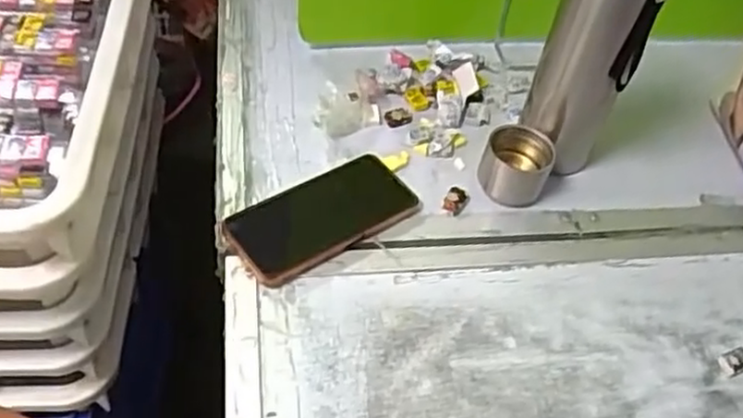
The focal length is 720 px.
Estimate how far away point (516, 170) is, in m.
0.65
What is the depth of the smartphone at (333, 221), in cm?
63.3
